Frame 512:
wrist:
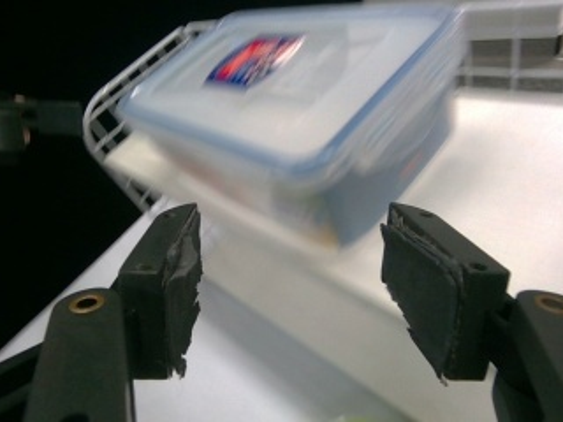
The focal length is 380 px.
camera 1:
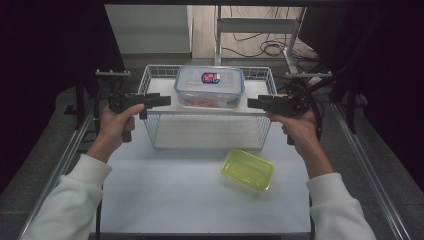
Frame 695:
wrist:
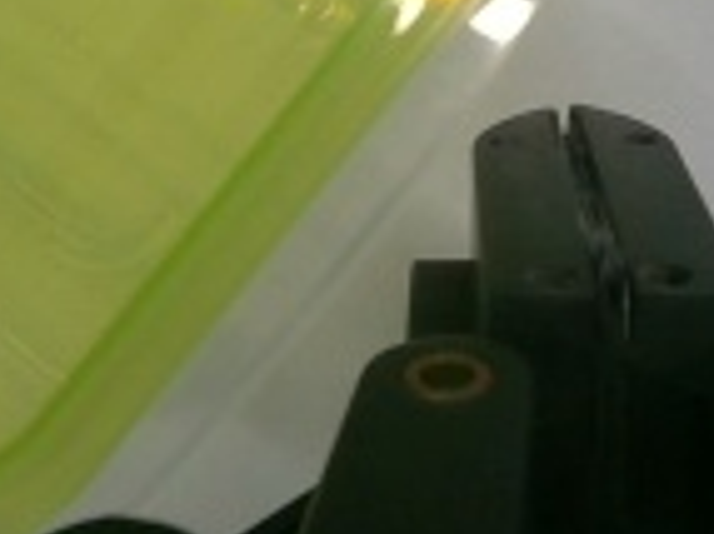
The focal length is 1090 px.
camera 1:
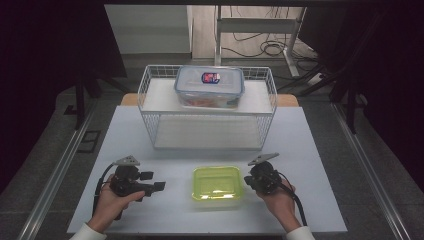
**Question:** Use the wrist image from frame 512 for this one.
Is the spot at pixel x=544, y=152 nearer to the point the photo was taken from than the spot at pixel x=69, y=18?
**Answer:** Yep.

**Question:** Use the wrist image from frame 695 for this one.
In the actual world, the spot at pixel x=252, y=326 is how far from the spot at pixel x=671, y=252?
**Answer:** 7.9 centimeters.

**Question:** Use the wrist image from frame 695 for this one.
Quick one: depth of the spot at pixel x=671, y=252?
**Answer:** 8.2 centimeters.

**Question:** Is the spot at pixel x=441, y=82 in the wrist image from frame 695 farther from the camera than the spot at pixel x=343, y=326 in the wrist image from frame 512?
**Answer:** Nope.

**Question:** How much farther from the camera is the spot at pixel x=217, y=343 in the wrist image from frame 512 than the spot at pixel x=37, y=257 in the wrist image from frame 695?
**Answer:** 26.0 centimeters.

